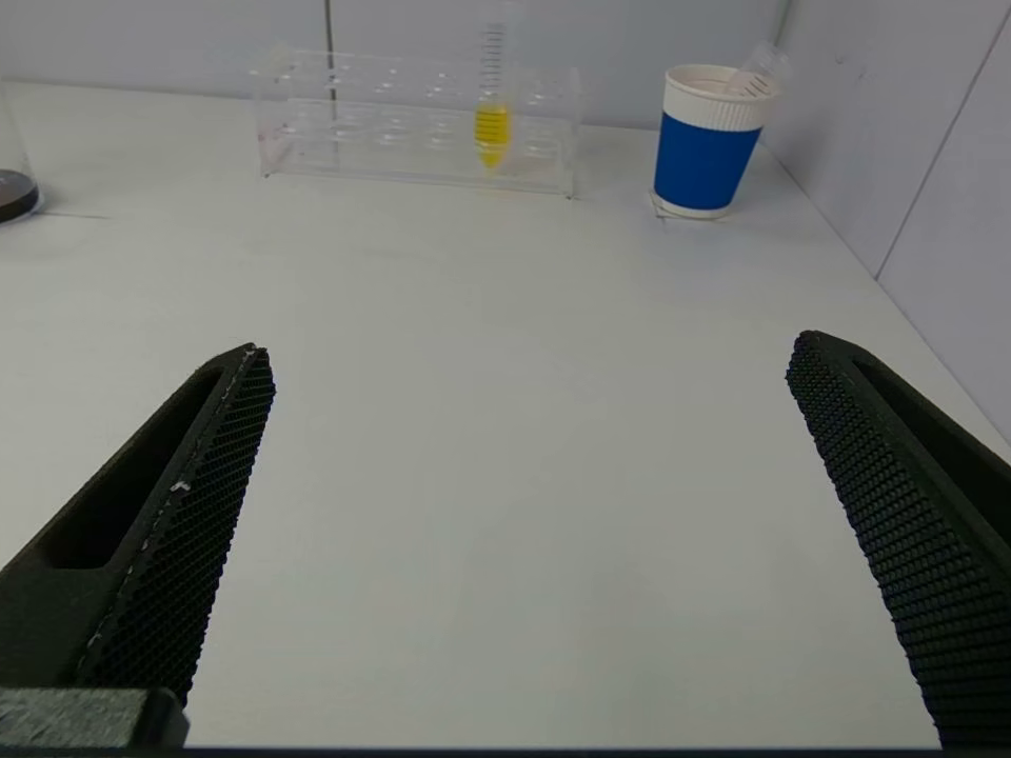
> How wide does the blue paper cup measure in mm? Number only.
62
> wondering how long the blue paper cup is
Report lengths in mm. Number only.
110
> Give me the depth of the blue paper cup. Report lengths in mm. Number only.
452
